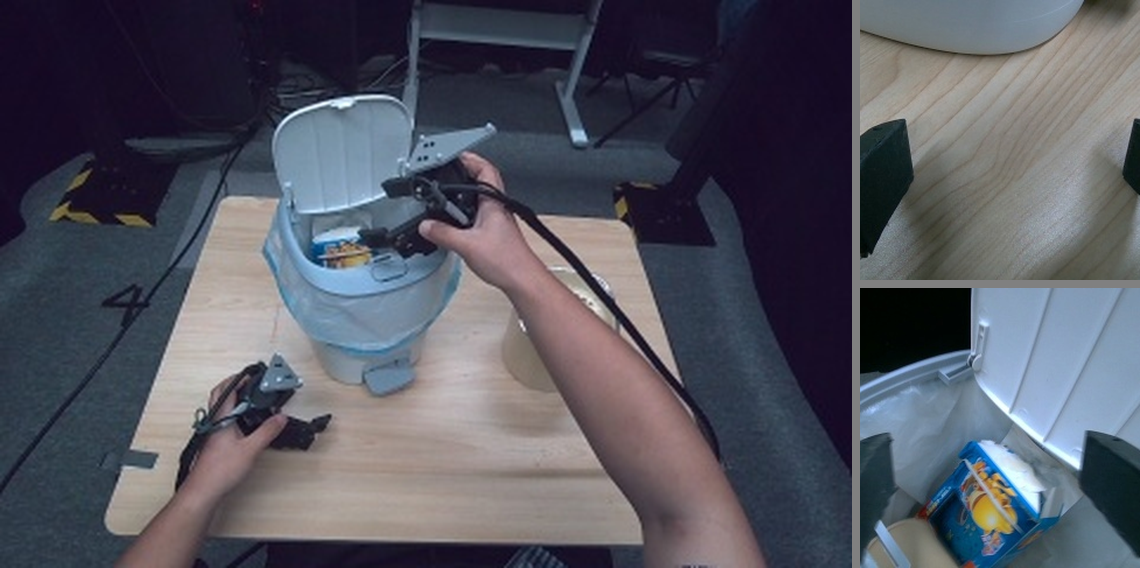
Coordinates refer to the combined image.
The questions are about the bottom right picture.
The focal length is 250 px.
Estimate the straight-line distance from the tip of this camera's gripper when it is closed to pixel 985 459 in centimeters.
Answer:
10.4

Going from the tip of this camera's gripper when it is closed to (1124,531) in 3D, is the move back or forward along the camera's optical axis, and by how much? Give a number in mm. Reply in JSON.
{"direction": "back", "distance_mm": 33}

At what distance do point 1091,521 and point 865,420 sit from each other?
0.600 ft

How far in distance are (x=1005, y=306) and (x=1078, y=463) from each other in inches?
4.25

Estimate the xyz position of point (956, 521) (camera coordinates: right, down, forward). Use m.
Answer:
(-0.041, 0.087, 0.231)

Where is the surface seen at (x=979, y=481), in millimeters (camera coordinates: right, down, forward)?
(-17, 44, 211)

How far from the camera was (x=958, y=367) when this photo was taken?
18.7 cm

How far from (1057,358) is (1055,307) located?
27 mm

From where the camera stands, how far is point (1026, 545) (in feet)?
0.697

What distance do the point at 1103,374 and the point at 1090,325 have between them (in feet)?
0.083

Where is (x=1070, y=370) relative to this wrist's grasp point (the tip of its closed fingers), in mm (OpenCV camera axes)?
(45, -39, 35)

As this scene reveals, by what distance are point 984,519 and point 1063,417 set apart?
11.0cm

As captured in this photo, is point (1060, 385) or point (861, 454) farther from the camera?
point (1060, 385)

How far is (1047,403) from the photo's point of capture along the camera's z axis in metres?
0.167

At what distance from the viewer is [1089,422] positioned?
154mm

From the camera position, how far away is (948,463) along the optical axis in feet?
0.797

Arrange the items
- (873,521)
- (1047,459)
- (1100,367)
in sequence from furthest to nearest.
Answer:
(1047,459) > (1100,367) > (873,521)

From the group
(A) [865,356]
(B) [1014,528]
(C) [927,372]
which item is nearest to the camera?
(C) [927,372]

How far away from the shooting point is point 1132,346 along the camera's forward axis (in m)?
0.123

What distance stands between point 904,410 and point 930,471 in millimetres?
79

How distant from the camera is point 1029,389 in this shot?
0.171m

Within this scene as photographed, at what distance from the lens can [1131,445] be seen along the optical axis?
0.089m

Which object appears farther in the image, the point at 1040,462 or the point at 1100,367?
the point at 1040,462

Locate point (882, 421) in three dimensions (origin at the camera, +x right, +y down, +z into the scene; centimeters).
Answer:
(-7.9, -0.4, 16.1)

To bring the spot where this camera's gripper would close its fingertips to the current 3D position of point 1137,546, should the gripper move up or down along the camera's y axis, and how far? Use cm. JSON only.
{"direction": "down", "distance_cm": 2.6}

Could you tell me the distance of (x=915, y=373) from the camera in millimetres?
168

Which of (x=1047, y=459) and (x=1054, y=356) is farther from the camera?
(x=1047, y=459)
